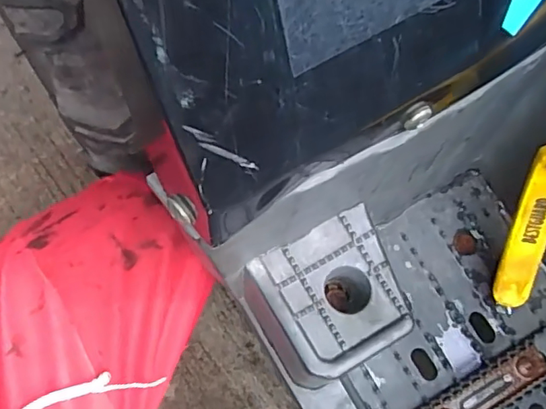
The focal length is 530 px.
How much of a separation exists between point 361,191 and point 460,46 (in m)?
0.131

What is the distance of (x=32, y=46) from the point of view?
1.280 feet

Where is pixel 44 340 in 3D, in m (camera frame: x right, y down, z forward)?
(-0.165, 0.098, 0.373)

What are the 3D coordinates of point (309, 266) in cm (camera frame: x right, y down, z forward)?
(2.5, 4.4, 37.5)

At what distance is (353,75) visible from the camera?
0.231 meters

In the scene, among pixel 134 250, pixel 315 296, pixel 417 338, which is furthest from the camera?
pixel 417 338

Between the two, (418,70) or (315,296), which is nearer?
(418,70)

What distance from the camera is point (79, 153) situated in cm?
78.3

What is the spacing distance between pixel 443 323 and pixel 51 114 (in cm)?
62.0

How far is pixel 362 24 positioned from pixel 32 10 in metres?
0.252

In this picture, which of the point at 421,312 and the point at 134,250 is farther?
the point at 421,312

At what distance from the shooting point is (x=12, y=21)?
0.369m

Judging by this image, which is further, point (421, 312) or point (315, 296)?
point (421, 312)

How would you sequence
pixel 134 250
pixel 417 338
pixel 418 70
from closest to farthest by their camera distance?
1. pixel 418 70
2. pixel 134 250
3. pixel 417 338

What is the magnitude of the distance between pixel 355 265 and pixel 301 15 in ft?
0.711

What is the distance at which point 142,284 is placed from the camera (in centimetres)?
40.6

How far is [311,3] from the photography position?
0.200m

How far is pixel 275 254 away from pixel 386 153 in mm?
111

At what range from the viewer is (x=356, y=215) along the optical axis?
39.0cm

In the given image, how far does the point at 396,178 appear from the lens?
38.7cm

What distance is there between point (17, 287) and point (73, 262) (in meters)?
0.044

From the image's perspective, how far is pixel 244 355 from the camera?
0.719 m

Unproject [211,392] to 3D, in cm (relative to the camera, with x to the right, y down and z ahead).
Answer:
(-8.3, 25.4, 70.2)
